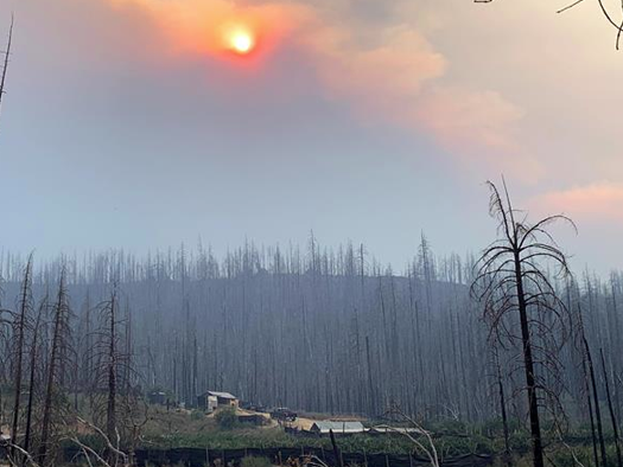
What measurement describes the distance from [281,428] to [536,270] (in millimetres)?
39356

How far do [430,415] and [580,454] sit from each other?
23.7 m

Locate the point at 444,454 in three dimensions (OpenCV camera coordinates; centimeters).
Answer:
(599, 1000, 2976)

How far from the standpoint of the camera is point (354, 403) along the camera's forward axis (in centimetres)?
6500

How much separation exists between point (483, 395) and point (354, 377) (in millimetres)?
13916

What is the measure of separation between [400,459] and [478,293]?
19.3 metres

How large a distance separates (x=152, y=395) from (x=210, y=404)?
6.07m

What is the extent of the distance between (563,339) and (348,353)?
6361 centimetres

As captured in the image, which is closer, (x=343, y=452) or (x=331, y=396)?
(x=343, y=452)

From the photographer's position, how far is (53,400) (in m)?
20.7

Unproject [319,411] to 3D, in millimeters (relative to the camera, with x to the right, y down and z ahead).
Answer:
(790, 17247, 63468)

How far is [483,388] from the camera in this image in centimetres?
5800

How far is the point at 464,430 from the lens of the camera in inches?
1431

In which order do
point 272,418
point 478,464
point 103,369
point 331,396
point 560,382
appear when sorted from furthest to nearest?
point 331,396 > point 272,418 > point 478,464 > point 103,369 > point 560,382

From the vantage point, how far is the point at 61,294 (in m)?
20.8

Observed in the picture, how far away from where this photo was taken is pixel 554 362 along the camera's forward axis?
10944 mm

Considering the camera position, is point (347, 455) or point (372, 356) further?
point (372, 356)

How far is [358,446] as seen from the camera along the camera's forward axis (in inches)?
1284

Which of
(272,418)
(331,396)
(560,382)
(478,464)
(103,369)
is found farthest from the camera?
(331,396)

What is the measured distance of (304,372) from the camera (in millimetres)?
70272

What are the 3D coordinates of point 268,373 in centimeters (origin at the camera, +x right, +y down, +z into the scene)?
(-469, 1544, 7213)

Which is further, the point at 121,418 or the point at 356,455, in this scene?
the point at 356,455

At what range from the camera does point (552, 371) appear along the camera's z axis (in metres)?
11.2
